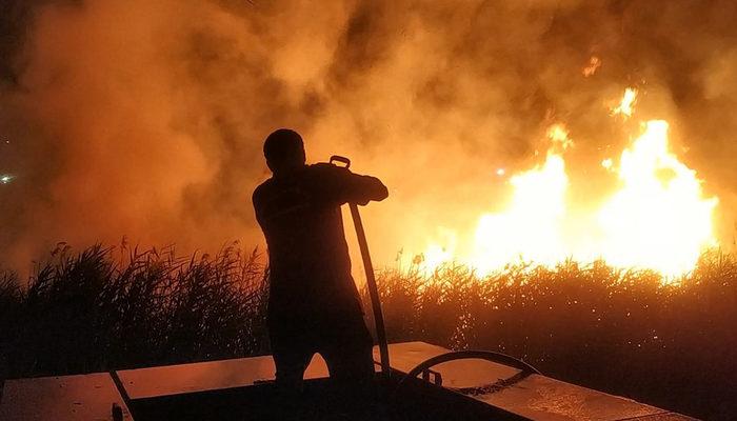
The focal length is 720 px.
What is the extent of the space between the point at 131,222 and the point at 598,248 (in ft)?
23.6

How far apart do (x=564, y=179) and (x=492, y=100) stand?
202 cm

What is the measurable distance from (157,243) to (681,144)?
1217cm

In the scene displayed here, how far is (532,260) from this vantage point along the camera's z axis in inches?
299

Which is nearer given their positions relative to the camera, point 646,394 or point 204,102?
point 646,394

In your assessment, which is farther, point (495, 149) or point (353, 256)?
point (495, 149)

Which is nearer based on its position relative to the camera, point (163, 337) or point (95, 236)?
point (163, 337)

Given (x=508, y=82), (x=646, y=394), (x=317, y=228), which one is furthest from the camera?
(x=508, y=82)

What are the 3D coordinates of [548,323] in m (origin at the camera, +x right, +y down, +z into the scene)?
(1.66, 1.05, 6.62)

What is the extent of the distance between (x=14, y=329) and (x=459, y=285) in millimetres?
3932

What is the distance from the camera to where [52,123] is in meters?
11.2

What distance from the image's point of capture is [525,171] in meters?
12.4

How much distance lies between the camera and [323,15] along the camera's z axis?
1200 centimetres

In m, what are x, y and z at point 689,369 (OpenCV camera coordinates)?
(2.71, 1.35, 6.06)

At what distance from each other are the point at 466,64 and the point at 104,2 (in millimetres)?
6153

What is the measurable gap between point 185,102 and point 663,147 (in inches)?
313

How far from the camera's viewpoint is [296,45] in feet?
39.8

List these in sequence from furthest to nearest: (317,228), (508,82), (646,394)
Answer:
(508,82) → (646,394) → (317,228)

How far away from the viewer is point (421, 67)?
1269 cm

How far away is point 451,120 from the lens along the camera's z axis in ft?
41.8

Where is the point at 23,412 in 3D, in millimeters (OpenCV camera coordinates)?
(-1368, 800, 2842)

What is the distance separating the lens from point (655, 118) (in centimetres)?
1537

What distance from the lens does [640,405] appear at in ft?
9.34
